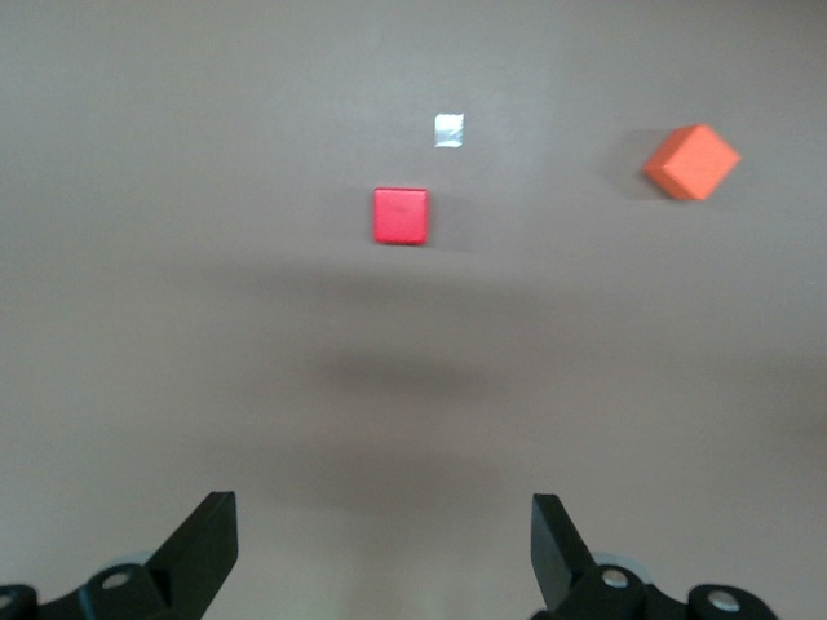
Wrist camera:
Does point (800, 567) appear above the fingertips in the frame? No.
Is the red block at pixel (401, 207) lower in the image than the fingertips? No.
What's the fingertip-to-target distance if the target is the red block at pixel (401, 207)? Distance is 33.8cm.
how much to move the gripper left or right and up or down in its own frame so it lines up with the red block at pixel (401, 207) The gripper should go 0.5cm left and 13.5cm up.
